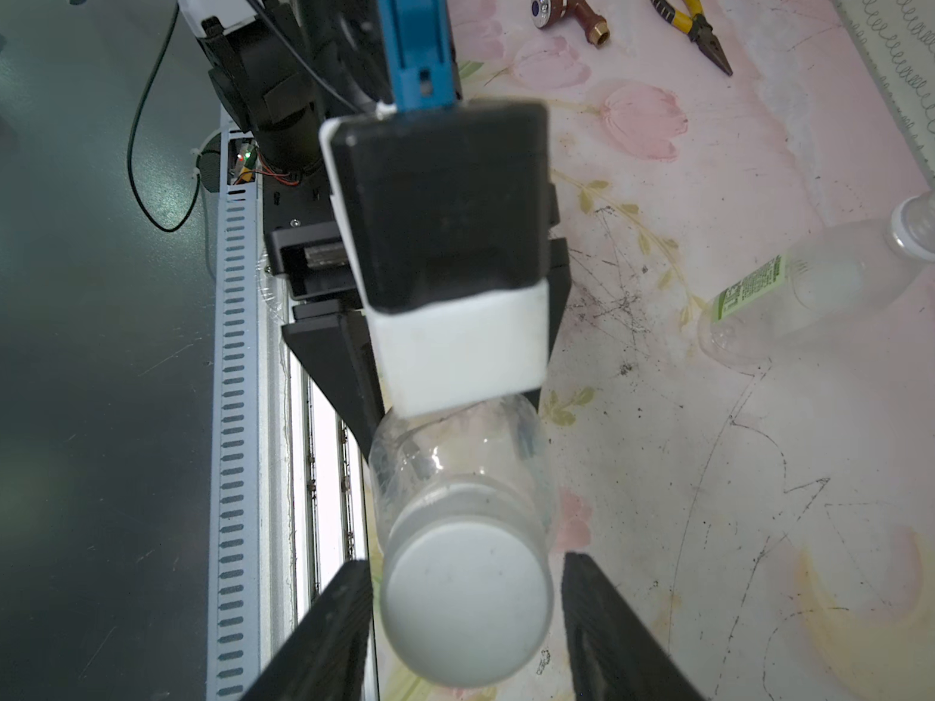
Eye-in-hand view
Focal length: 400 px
Prompt: Taking the top-left corner as the origin, which would have the maximum y pixel coordinate, the white cap at pixel [466, 585] or the bottle at pixel [848, 269]?
Response: The white cap.

Prompt: Sweeping a ruler's edge top-to-bottom across the picture, which object does it meet first, the bottle at pixel [848, 269] or the white cap at pixel [466, 585]?
Response: The bottle.

Prompt: In a depth map from this camera where larger values mean farther, would the white cap at pixel [466, 585] have a smaller value than the bottle at pixel [848, 269]?
Response: Yes.

Prompt: If a left-to-right scan line sweeps across the photo, does it pass the gripper before or after the bottle at pixel [848, 269]?
Response: Before.

Prompt: In a Ken Burns effect going from the bottle at pixel [848, 269] to the white cap at pixel [466, 585], does the view drift left or right?
Response: Left.

Prompt: A laser rangefinder at the camera fires one pulse that strikes both the bottle at pixel [848, 269] and the white cap at pixel [466, 585]. Does the reflection off the bottle at pixel [848, 269] come back later?
Response: Yes.

